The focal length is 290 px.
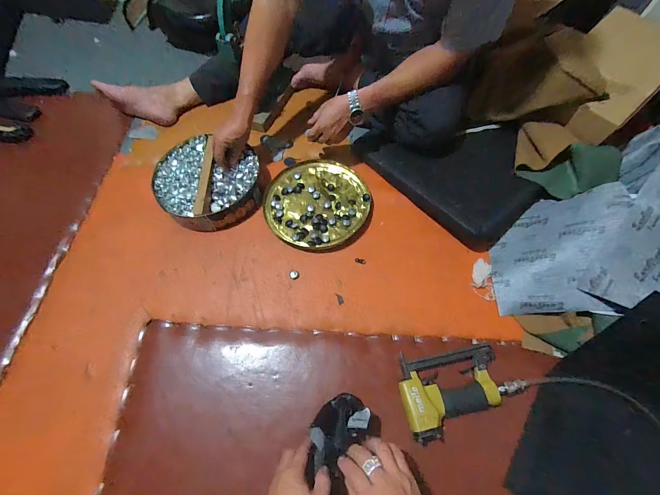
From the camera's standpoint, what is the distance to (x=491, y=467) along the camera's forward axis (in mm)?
490

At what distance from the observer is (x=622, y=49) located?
0.648 m

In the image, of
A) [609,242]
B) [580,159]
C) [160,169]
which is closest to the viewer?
[609,242]

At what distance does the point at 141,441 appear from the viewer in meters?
0.523

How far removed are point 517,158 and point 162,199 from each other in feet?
2.729

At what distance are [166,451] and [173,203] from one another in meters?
0.505

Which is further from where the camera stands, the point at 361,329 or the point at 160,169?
the point at 160,169

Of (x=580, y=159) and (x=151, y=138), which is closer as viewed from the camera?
(x=580, y=159)

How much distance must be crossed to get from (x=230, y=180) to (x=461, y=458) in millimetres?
743

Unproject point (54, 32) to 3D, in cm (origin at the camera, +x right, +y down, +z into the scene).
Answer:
(-93.9, -73.3, 98.0)

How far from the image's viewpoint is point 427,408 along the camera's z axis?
497mm

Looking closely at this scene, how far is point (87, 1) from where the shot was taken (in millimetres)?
1030

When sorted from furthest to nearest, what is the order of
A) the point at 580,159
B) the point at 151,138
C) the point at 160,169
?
1. the point at 151,138
2. the point at 160,169
3. the point at 580,159

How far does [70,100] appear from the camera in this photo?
912mm

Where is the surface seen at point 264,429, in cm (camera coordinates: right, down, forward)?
(-11.8, 32.8, 51.8)

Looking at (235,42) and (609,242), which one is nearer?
(609,242)

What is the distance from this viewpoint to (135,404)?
1.787 ft

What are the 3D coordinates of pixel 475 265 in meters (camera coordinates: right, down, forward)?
(0.328, 0.040, 0.648)

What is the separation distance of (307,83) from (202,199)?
50.9 cm

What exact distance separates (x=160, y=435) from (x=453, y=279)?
0.659 metres

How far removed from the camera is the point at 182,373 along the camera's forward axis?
577mm

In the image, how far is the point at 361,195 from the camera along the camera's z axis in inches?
28.84

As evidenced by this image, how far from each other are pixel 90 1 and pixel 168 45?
12.83 inches
